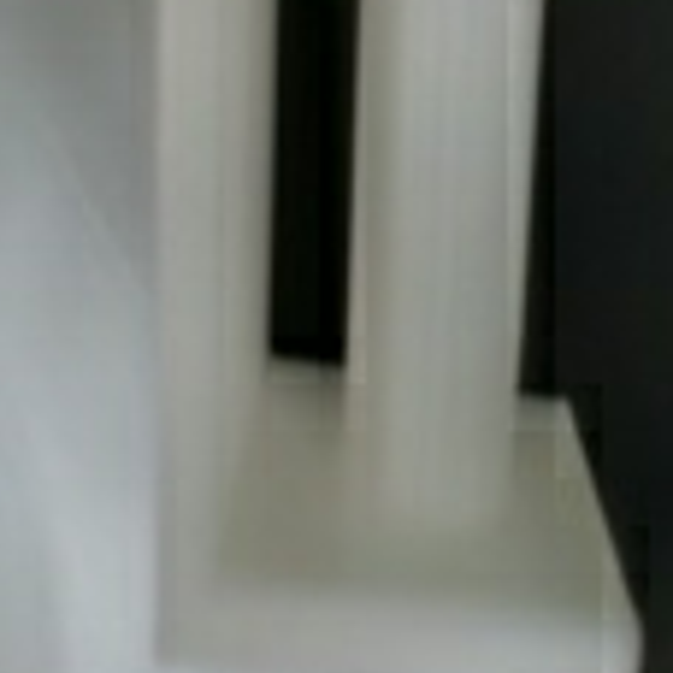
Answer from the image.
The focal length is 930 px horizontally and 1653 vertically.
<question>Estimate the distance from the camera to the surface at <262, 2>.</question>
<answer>approximately 84 millimetres</answer>
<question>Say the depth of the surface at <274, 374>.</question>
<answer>approximately 93 millimetres</answer>
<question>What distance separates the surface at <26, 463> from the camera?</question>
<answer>approximately 95 millimetres</answer>
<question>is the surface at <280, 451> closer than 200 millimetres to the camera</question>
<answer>yes</answer>
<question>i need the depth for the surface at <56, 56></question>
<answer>approximately 89 millimetres</answer>
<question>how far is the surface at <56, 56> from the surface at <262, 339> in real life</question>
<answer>approximately 23 millimetres</answer>
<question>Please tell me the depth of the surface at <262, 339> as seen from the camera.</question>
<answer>approximately 91 millimetres</answer>
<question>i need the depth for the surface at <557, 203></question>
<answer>approximately 91 millimetres</answer>
